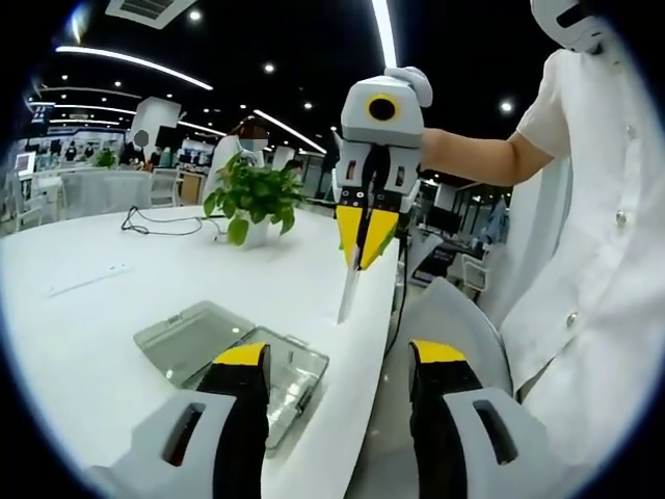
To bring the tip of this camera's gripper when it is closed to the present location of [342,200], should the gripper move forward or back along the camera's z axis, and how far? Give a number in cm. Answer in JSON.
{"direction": "forward", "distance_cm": 5.6}

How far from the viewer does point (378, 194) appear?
170mm

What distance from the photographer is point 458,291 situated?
1.144 ft

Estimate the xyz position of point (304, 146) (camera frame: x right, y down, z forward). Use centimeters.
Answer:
(-83.0, -260.4, 510.3)

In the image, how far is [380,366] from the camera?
0.329 metres

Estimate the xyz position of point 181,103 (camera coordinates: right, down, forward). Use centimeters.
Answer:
(-382.9, -355.3, 342.0)

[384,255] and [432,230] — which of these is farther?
[432,230]

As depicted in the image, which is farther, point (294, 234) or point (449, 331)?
point (294, 234)

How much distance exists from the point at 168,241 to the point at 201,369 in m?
0.551

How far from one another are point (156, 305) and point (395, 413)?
43.0 centimetres

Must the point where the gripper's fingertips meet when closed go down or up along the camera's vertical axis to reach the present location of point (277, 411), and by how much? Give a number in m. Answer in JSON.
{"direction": "down", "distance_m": 0.137}

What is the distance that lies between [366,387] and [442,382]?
26.2 cm

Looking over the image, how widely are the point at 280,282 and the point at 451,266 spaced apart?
2.645 m

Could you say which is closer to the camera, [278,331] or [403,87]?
[403,87]

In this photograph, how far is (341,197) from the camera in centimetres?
17.4

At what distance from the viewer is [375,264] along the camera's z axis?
0.914 meters

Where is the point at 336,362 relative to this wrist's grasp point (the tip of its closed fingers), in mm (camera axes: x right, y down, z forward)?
(-6, 125, 205)

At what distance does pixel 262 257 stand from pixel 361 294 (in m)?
0.327

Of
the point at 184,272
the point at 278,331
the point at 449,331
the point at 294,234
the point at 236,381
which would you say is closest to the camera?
the point at 236,381

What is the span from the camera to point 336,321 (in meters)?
0.437

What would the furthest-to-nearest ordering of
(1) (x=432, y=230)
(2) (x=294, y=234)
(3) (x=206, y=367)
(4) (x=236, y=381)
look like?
(1) (x=432, y=230) → (2) (x=294, y=234) → (3) (x=206, y=367) → (4) (x=236, y=381)

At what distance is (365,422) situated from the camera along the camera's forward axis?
21.2cm

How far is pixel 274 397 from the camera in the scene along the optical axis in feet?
0.727

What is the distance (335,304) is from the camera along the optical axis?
20.09 inches

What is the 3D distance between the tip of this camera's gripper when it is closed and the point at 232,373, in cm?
6.4

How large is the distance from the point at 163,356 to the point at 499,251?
9.406 ft

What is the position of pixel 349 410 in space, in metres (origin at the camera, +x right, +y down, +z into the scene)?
(0.016, 0.213, 0.231)
